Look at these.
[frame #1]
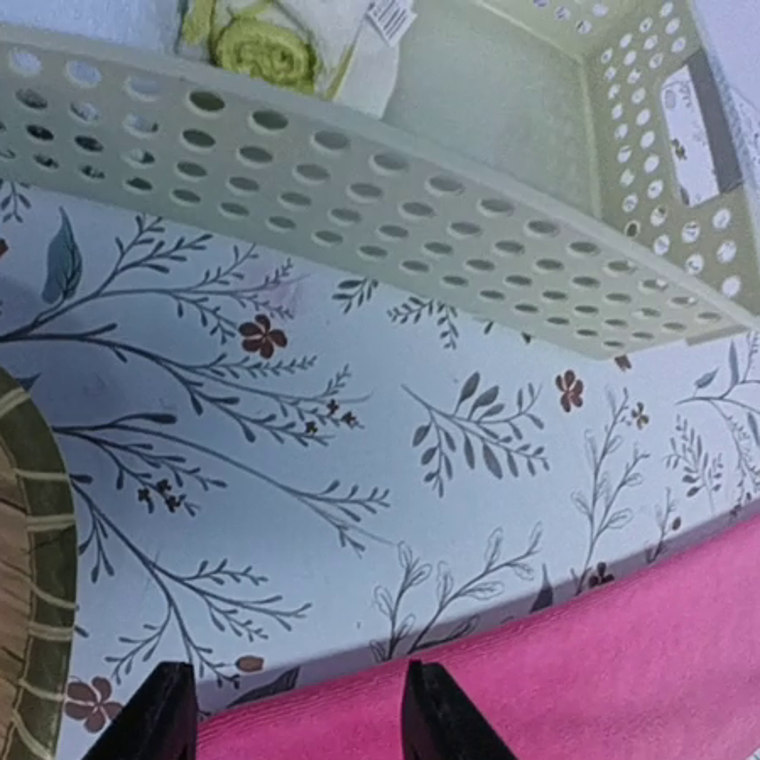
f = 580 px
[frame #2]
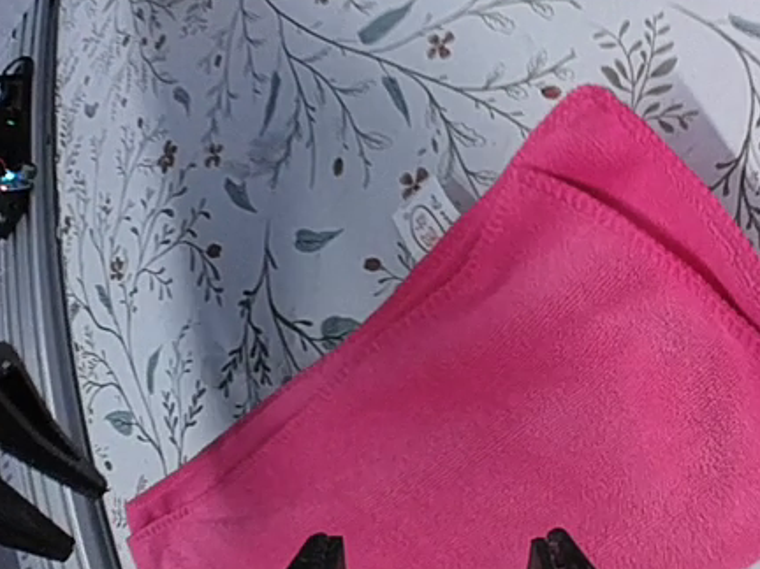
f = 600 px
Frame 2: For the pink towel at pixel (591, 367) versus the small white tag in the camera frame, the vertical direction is down.
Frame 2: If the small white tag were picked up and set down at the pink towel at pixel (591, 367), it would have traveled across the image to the right.
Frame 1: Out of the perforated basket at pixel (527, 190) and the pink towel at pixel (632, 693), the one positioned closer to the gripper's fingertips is the perforated basket.
